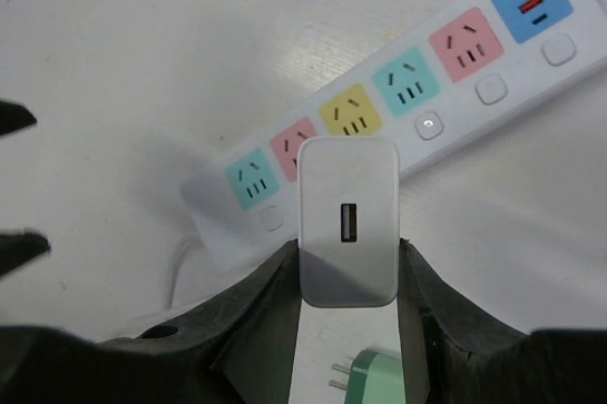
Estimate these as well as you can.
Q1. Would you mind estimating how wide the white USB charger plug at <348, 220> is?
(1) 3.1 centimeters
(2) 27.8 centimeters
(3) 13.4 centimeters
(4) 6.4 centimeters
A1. 1

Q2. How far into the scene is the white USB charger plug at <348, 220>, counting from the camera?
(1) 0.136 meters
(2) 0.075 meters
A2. 1

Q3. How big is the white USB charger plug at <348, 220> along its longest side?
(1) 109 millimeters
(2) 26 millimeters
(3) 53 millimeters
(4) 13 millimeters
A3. 3

